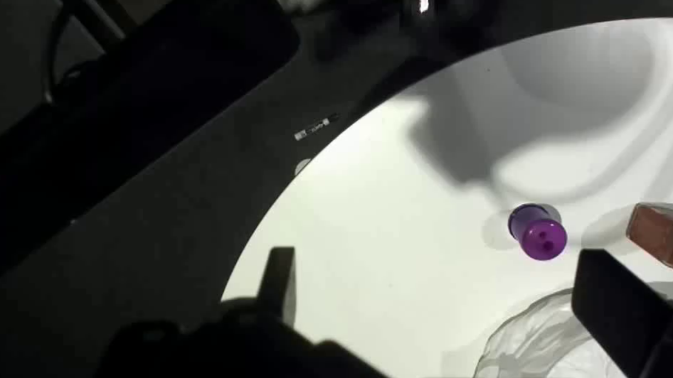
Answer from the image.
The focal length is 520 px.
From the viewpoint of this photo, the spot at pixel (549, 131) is 21.7 in away.
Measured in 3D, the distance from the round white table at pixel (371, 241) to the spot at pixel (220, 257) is 42.0 in.
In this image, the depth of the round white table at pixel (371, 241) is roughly 23.6 in.
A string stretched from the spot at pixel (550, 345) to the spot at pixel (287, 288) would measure 21.0 in.
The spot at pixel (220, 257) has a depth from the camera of 62.1 in.
